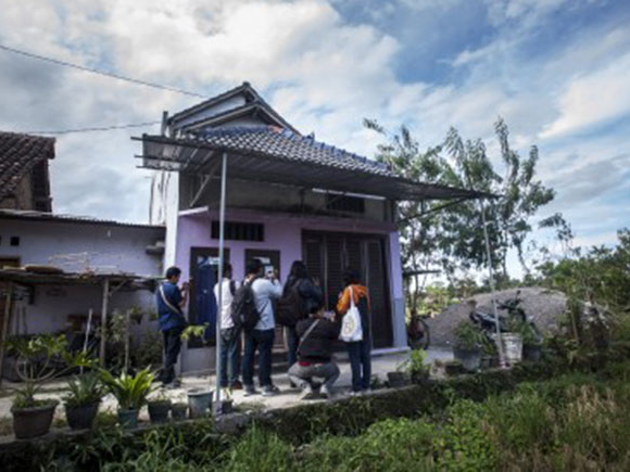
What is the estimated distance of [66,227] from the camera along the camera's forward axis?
777 centimetres

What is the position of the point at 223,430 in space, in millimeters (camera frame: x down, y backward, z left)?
(2131, -3951, 1002)

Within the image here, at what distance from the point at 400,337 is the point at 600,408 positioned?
4.88m

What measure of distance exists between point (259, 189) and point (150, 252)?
113 inches

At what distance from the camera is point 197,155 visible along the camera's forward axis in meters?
6.20

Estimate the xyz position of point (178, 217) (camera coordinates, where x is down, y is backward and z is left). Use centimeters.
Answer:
(-36, -705, 265)

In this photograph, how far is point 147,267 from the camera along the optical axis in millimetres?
8197

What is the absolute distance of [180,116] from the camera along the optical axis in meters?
8.90

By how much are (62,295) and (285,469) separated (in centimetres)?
689

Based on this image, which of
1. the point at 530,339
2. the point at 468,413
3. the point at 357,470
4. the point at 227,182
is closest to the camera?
the point at 357,470

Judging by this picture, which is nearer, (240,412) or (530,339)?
(240,412)

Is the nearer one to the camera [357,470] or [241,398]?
[357,470]

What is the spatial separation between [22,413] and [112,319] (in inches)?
152

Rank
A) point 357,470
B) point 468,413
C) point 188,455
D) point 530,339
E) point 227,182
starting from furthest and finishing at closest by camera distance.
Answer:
point 227,182 > point 530,339 > point 468,413 > point 188,455 > point 357,470

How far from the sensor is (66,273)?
6033 millimetres

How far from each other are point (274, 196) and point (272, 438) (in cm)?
534

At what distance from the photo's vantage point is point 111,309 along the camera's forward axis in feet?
26.0

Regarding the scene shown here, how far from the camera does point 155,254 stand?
8302mm

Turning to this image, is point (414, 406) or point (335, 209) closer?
point (414, 406)

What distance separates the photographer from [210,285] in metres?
7.17

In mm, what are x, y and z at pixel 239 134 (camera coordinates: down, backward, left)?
(-2272, -7987, 1668)

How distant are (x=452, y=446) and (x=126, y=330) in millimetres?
5106

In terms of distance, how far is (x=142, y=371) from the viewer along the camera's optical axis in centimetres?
394
